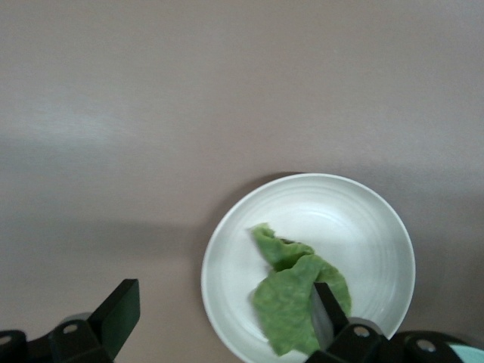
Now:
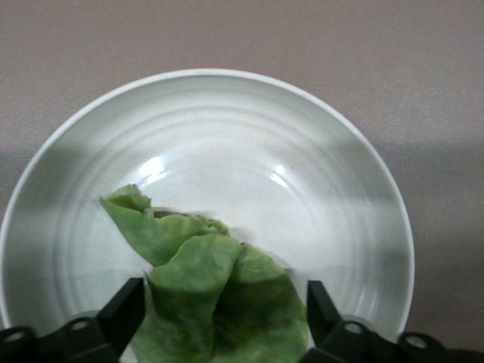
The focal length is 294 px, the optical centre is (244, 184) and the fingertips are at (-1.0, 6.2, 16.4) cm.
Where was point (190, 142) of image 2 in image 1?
[299, 202]
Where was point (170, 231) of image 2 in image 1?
[290, 251]
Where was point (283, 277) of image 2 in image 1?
[342, 278]
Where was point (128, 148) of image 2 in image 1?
[265, 204]
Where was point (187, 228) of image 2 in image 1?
[299, 250]
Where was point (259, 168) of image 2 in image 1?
[332, 216]
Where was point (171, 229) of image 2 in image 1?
[291, 250]
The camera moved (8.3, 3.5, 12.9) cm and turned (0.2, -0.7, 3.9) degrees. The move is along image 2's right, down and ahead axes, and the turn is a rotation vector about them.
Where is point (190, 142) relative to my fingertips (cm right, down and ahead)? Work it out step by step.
Match in image 1: (299, 202)
Lens distortion: small
Without the rotation = (299, 202) rotated by (-0.2, 0.7, -3.9) degrees = (304, 199)
Shift in x = 304 - 190 = 114 px
Pixels from centre = 304 - 244 = 60 px
Depth = (focal length * move right - pixels from centre * move ahead) / shift = (294 * 8.3 - 60 * 12.9) / 114 = (2440.2 - 774) / 114 = 1666.2 / 114 = 14.6 cm
Right of the camera = (x - centre x) * depth / focal length = (190 - 244) * 14.6 / 294 = -2.7 cm
Down from the camera = (y - centre y) * depth / focal length = (142 - 184) * 14.6 / 294 = -2.1 cm
Offset = (right, down, depth) - fingertips = (-2.7, -2.1, 14.6) - (-1.0, 6.2, 16.4) = (-1.7, -8.3, -1.8) cm
Between the fingers? no
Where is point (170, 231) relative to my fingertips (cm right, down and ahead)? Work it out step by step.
Match in image 1: (290, 251)
Lens distortion: small
Without the rotation = (290, 251) rotated by (-0.2, 0.7, -3.9) degrees = (298, 249)
Shift in x = 298 - 170 = 128 px
Pixels from centre = 298 - 244 = 54 px
Depth = (focal length * move right - pixels from centre * move ahead) / shift = (294 * 8.3 - 54 * 12.9) / 128 = (2440.2 - 696.6) / 128 = 1743.6 / 128 = 13.6 cm
Right of the camera = (x - centre x) * depth / focal length = (170 - 244) * 13.6 / 294 = -3.4 cm
Down from the camera = (y - centre y) * depth / focal length = (231 - 184) * 13.6 / 294 = 2.2 cm
Offset = (right, down, depth) - fingertips = (-3.4, 2.2, 13.6) - (-1.0, 6.2, 16.4) = (-2.4, -4.0, -2.8) cm
Between the fingers? no
